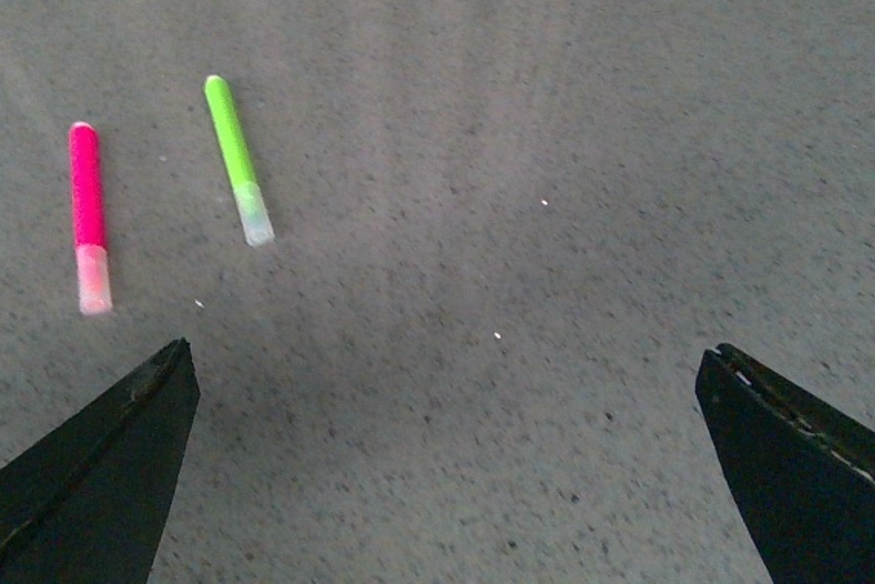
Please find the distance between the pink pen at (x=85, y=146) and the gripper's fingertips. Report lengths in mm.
Around 340 millimeters
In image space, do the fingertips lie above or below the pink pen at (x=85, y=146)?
Below
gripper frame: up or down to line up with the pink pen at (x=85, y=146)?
Down
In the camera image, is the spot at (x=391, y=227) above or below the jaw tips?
Above
